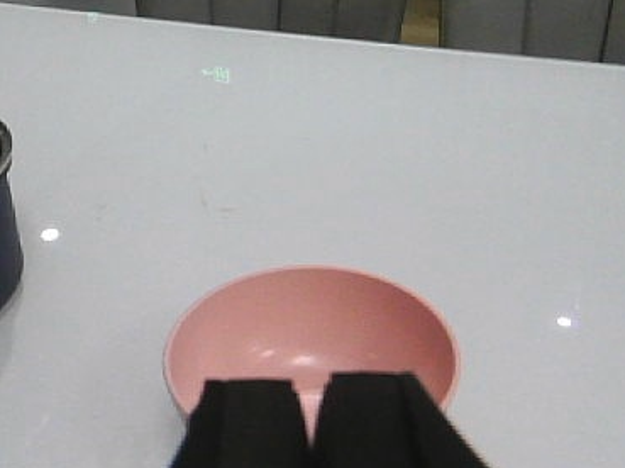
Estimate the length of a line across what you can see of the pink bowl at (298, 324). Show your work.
Actual size ≈ 13.2 cm
Opposite edges: (166, 348), (456, 348)
Size in the image = 456 - 166 = 290 px
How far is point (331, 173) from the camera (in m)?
0.657
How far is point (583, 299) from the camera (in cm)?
51.1
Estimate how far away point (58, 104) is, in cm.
77.9
